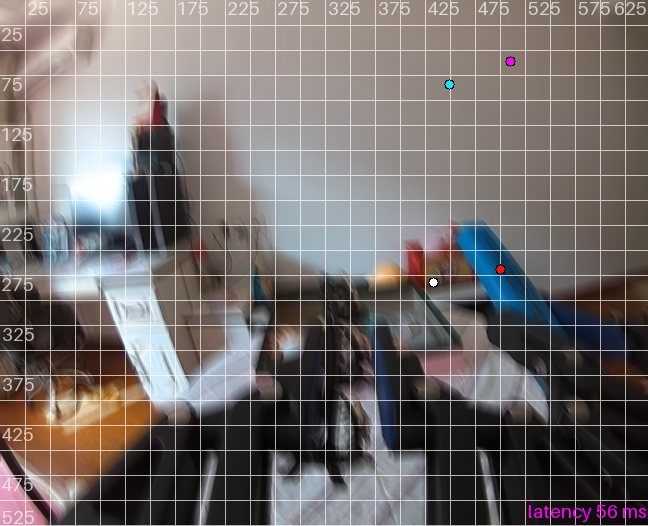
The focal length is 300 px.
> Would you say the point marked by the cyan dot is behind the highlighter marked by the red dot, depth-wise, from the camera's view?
Yes.
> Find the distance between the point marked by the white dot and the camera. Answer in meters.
1.45 m.
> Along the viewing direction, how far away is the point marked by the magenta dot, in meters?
1.31 m.
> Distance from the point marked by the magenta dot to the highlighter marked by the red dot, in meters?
2.03 m.
